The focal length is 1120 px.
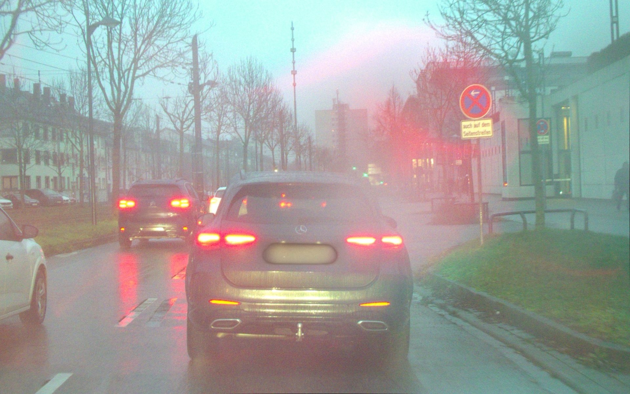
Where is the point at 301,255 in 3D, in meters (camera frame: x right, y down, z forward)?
(-0.09, 0.46, 8.40)

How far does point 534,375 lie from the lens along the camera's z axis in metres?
8.86

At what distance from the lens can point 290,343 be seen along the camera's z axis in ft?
27.4

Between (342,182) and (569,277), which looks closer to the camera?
(342,182)

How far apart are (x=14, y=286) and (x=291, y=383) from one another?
3.65m

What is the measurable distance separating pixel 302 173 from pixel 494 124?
1148 cm

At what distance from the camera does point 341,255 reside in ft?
27.6

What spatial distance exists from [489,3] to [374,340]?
1202 cm

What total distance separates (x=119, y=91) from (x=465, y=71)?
19224mm

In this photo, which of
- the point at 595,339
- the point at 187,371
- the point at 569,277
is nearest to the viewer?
the point at 187,371

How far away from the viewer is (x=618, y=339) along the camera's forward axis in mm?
9196

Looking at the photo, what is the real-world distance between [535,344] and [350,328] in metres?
2.69

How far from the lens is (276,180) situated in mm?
8393

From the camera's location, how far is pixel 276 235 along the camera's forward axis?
8.39m

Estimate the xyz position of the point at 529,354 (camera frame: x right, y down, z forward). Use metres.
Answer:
(1.87, 1.39, 9.70)

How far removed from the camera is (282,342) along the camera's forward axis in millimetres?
8317

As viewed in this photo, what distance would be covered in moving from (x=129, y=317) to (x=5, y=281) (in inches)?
99.0

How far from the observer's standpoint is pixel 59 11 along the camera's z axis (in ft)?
86.1

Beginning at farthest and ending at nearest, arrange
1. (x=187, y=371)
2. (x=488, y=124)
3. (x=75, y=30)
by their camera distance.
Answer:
(x=75, y=30) → (x=488, y=124) → (x=187, y=371)

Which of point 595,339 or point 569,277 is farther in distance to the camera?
point 569,277

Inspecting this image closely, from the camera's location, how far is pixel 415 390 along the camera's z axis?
8.30m

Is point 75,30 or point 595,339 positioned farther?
point 75,30

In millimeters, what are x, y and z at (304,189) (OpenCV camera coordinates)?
(-70, -24, 8683)
